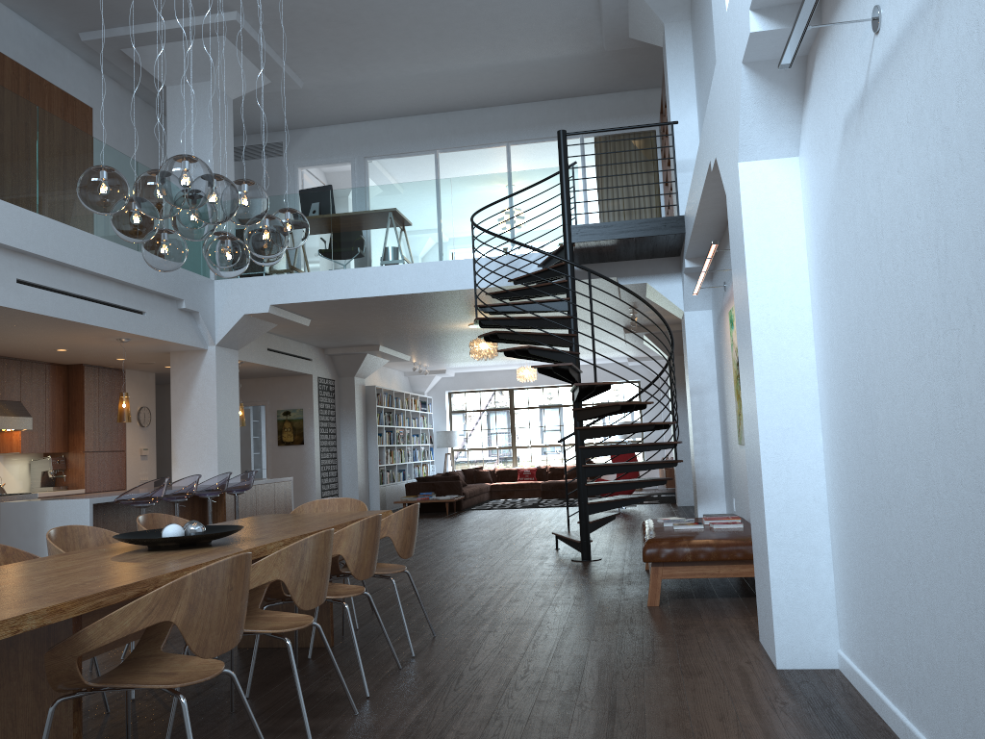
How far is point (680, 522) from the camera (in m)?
6.83
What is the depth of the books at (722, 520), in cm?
683.1
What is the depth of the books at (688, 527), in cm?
657.6
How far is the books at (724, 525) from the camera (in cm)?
650.5
